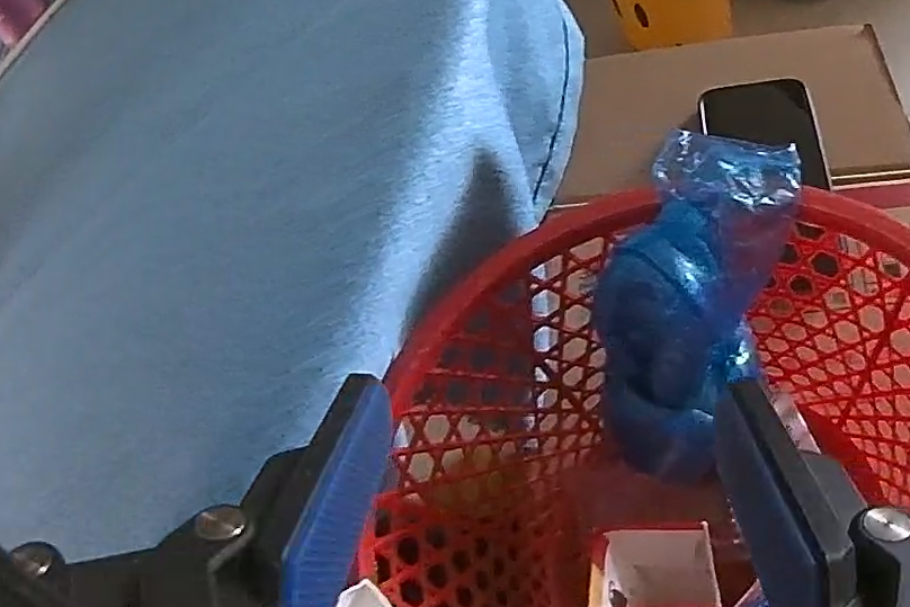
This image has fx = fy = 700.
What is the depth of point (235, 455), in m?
0.192
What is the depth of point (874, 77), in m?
0.422
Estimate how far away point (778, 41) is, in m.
0.461
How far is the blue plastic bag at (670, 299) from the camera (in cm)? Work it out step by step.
Actual size ≈ 5.5 cm
Edge pixels: (597, 283), (744, 316)
Size in pixels = sqrt((744 - 597)^2 + (316 - 283)^2) = 151 px
Depth = focal length * actual size / size in pixels = 700 * 5.5 / 151 = 25.5 cm
